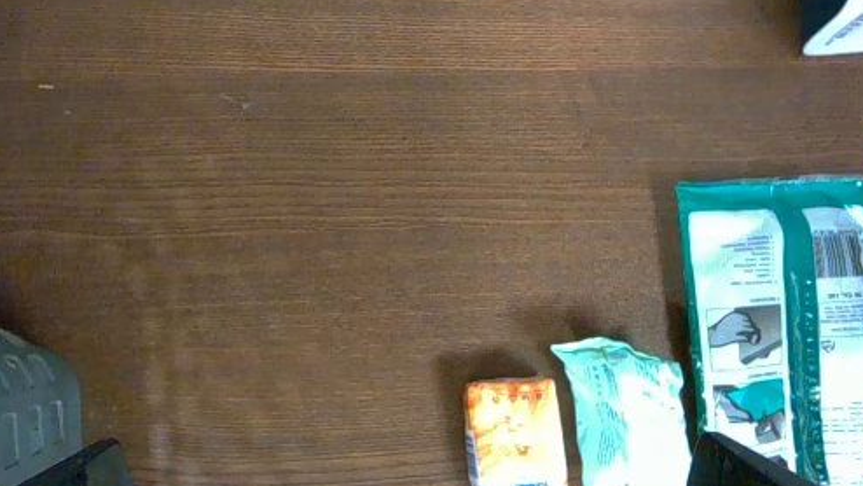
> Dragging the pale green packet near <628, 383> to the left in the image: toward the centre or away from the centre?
Toward the centre.
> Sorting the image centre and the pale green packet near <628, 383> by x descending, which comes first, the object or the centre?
The object.
